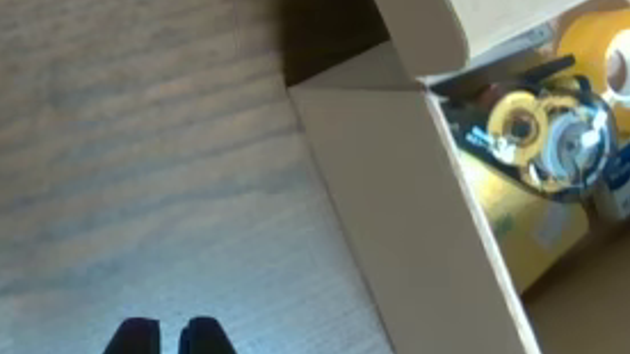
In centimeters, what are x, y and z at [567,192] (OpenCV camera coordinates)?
(9.8, 0.5, 32.5)

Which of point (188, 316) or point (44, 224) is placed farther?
point (188, 316)

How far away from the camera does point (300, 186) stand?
31.9 cm

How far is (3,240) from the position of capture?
0.267m

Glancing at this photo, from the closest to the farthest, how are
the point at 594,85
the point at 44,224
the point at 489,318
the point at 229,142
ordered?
the point at 489,318, the point at 44,224, the point at 229,142, the point at 594,85

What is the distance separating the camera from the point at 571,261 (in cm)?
37.4

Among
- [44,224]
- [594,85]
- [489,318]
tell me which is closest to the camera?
[489,318]

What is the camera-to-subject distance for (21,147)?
0.874 feet

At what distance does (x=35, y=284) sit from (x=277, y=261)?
0.100 m

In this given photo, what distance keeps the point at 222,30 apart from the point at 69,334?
13.4cm

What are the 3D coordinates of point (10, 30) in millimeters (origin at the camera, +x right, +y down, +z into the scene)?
(-114, -54, 260)

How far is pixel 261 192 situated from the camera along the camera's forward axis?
31.1cm

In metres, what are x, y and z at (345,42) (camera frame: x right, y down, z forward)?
(0.012, -0.058, 0.322)

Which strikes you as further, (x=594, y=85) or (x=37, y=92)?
(x=594, y=85)

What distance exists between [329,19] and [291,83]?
3.3cm

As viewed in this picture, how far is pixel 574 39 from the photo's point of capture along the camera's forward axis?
35.8 centimetres

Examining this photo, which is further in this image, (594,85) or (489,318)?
(594,85)

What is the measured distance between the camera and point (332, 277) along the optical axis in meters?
0.329

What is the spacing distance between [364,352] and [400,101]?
142 millimetres

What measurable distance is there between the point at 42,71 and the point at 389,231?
14.3cm

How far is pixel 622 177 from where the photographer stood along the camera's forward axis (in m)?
0.367

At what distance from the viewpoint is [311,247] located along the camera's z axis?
0.324m

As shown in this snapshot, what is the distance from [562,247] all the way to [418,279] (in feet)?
0.331
